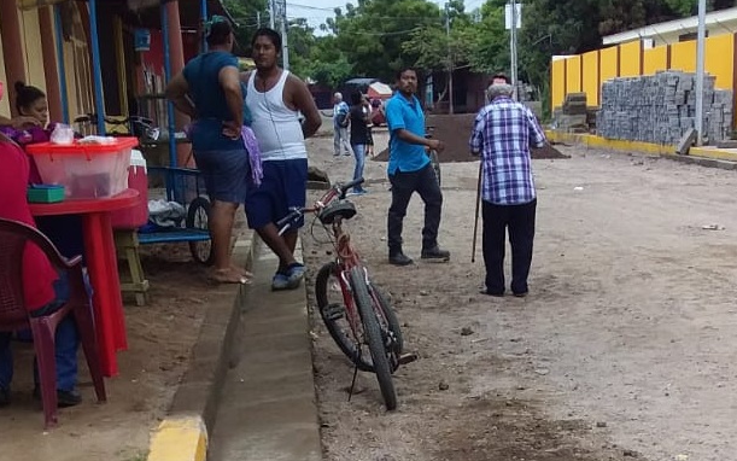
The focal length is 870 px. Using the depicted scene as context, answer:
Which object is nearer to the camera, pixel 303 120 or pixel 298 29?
pixel 303 120

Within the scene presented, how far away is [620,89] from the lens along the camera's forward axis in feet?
71.5

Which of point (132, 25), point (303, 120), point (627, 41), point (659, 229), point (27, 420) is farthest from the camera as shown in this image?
point (627, 41)

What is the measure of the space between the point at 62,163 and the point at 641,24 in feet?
99.4

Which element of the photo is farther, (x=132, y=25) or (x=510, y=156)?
(x=132, y=25)

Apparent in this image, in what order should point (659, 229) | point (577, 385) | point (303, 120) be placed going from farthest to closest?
1. point (659, 229)
2. point (303, 120)
3. point (577, 385)

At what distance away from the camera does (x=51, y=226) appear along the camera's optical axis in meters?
4.17

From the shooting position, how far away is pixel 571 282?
22.0ft

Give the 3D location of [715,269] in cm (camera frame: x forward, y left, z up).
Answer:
(686, -277, -31)

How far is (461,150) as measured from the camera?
21.0m

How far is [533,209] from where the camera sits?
21.0 feet

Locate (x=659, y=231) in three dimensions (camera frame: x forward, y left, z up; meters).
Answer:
(8.87, -3.00, -0.01)

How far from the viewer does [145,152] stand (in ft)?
27.3

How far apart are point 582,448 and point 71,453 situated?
6.71 ft

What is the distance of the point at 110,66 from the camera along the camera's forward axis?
45.1ft

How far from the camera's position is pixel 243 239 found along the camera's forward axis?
7.84 metres

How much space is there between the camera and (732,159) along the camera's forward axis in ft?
52.0

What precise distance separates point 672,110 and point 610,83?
340cm

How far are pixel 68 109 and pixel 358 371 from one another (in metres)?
5.81

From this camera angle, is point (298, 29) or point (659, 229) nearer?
point (659, 229)

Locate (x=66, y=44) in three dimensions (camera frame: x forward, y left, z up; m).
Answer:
(10.30, 3.57, 2.21)

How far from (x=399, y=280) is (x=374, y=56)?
174 feet

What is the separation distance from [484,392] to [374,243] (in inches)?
177
